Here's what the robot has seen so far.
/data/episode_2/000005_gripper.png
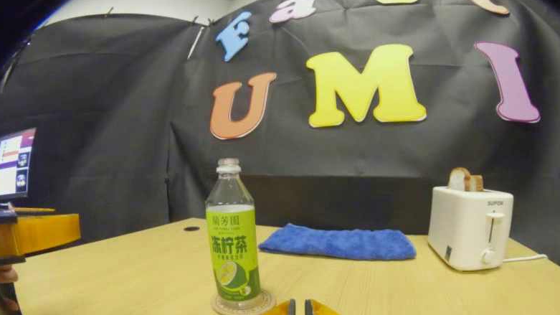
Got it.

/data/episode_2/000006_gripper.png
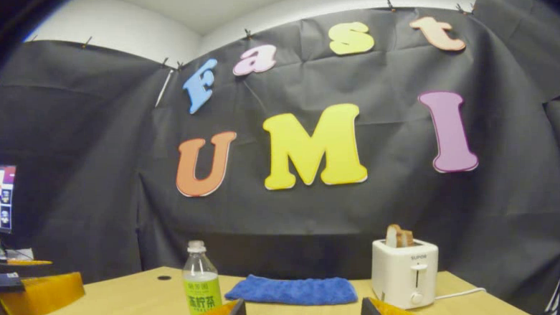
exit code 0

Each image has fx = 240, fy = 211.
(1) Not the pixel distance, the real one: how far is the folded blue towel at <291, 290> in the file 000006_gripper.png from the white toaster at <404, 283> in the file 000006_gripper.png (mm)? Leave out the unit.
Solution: 300
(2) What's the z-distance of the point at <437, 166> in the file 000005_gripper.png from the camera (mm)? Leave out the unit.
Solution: 480
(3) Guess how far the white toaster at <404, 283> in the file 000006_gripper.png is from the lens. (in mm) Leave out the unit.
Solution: 340
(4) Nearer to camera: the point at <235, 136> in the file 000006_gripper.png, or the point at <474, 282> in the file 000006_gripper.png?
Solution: point at <474, 282> in the file 000006_gripper.png
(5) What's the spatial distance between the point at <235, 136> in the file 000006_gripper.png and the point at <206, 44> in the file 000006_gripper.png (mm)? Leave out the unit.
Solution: 1246
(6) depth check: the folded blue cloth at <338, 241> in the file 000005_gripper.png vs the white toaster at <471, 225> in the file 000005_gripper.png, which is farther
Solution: folded blue cloth
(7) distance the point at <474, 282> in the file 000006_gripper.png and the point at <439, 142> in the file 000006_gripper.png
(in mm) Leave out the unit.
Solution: 517
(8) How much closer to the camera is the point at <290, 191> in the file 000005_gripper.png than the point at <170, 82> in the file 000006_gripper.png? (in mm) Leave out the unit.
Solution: 695
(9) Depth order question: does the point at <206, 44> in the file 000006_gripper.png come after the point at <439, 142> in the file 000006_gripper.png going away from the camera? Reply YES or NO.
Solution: YES.
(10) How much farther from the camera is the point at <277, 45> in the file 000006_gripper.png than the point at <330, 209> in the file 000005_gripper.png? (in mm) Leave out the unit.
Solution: 465
